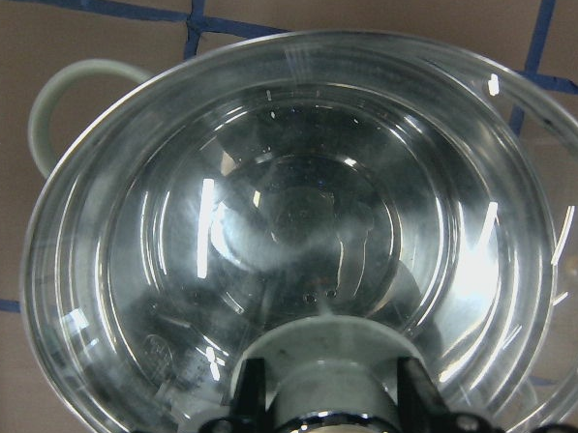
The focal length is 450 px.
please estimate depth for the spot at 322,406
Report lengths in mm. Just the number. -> 128
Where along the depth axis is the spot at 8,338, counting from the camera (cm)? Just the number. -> 37.2
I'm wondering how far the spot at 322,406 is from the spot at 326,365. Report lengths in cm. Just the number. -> 1.7
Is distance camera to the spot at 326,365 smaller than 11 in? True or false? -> true
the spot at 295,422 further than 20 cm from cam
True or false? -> false
